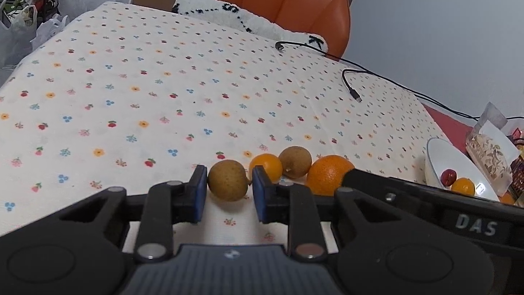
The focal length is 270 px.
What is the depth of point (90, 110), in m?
0.197
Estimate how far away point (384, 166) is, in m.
0.273
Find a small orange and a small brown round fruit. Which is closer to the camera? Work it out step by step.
Small orange: at (273, 166), depth ≈ 18.7 cm
Small brown round fruit: at (227, 177), depth ≈ 14.9 cm
Compare the depths: 14.9 < 18.7
Closer to the camera: small brown round fruit
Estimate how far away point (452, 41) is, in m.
0.839
